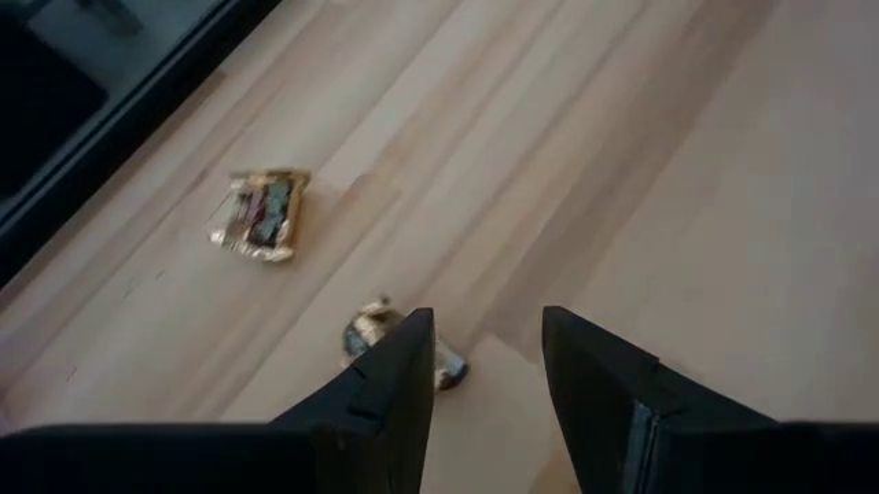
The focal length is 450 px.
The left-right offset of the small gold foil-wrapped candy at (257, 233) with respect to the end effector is 9.4 centimeters to the left.
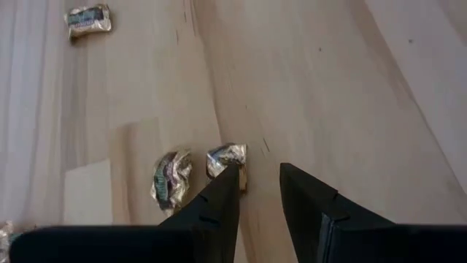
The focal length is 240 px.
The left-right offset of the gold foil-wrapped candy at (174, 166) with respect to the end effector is 5.1 centimeters to the left.
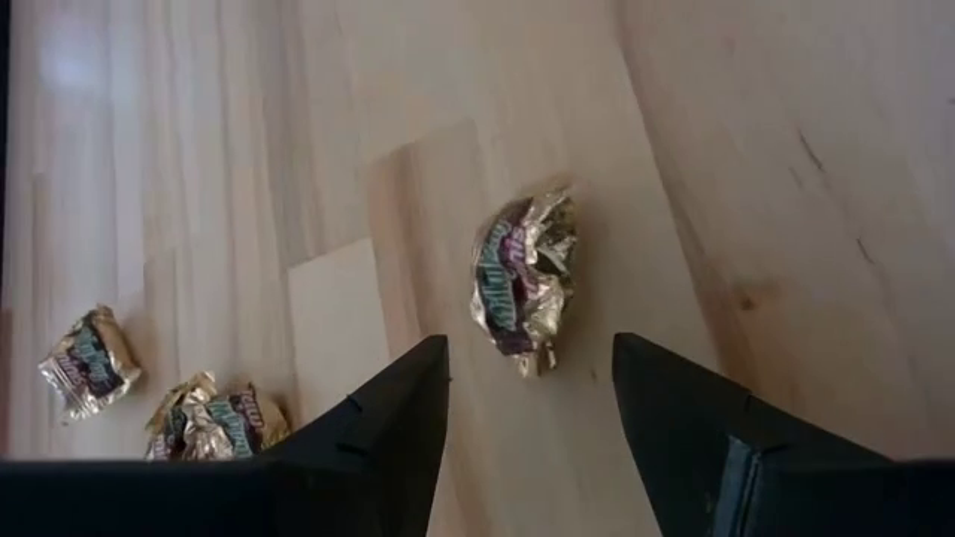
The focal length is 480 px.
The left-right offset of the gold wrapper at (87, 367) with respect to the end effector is 18.4 centimeters to the left.
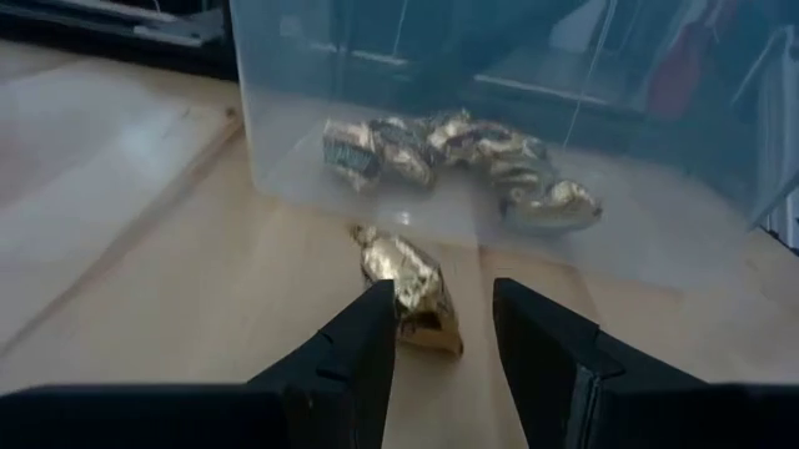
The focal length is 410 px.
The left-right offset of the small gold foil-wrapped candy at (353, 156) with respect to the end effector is 3.3 centimeters to the left.
